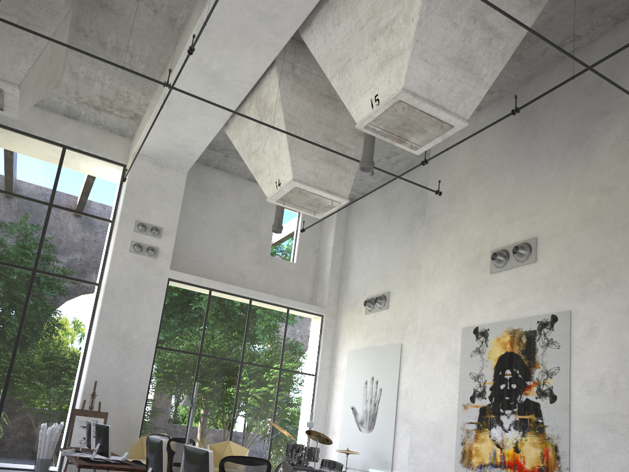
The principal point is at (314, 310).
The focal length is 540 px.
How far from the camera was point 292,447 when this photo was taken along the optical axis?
40.7ft

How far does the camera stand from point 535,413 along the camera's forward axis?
863 cm

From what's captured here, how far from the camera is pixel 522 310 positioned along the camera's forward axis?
30.6 ft

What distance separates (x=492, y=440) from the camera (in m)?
9.26

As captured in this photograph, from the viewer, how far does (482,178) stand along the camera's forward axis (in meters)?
10.9

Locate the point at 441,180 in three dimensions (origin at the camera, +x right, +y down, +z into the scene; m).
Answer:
(2.85, -2.93, 12.09)

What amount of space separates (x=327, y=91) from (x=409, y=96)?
354 cm

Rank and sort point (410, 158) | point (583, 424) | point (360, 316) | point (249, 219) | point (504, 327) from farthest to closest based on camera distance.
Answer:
point (249, 219) → point (360, 316) → point (410, 158) → point (504, 327) → point (583, 424)

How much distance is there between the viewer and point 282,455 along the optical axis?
112ft

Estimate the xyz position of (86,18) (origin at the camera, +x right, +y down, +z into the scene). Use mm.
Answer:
(-4281, -5481, 10122)

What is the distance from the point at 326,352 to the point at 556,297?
766cm

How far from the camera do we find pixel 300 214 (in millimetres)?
16684

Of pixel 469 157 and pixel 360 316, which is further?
pixel 360 316

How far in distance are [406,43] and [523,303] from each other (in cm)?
477

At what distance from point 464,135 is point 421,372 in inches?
206

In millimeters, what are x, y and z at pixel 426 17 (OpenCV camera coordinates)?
(1387, -3630, 6674)

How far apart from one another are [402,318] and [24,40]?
30.1ft

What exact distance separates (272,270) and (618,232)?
9.67 meters

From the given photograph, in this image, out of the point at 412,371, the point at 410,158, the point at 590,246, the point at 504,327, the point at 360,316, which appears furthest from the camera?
the point at 360,316

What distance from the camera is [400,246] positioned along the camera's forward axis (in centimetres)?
1377

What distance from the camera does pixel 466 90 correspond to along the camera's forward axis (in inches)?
288

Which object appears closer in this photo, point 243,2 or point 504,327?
point 243,2

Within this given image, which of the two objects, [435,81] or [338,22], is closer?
[435,81]
